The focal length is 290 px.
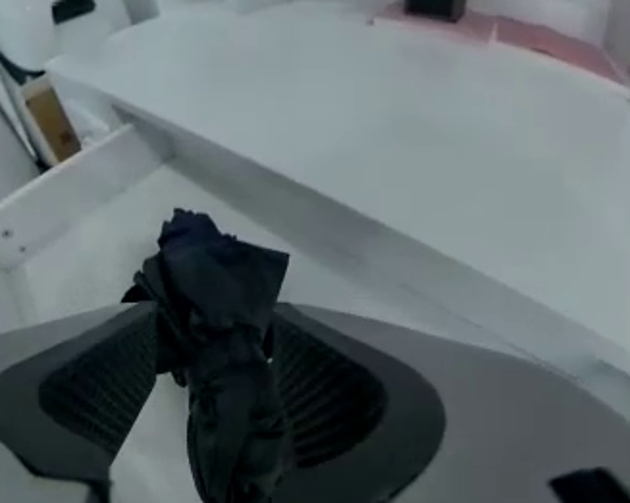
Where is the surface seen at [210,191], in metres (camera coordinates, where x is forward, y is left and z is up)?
(0.345, 0.129, 0.072)

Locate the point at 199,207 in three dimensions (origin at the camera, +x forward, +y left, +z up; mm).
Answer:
(332, 138, 49)

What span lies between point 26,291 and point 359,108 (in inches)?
16.73

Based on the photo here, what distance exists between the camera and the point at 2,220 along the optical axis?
0.704ft

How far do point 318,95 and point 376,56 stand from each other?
0.13 meters

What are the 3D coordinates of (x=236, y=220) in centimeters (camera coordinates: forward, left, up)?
(32.8, 8.9, 3.3)

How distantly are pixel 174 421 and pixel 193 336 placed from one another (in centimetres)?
11.2

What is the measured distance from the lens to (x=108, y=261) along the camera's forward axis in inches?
11.13

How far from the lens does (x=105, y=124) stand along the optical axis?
364 millimetres

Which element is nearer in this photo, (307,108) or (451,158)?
(451,158)

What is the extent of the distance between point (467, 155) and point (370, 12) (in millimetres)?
437

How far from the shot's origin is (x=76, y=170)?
0.863 ft

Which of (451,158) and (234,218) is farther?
(234,218)

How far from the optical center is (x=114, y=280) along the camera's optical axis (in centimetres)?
27.3

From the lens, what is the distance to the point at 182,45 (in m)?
0.37

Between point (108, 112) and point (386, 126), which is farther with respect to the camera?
point (108, 112)

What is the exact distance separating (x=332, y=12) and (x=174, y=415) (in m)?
0.67

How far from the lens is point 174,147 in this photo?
36.3cm

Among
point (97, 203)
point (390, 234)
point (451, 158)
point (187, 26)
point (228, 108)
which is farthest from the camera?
point (187, 26)

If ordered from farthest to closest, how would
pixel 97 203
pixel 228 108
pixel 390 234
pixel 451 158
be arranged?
pixel 97 203
pixel 228 108
pixel 451 158
pixel 390 234

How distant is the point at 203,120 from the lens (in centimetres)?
24.3

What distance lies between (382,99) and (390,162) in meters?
0.10

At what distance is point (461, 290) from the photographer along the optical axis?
0.680 ft
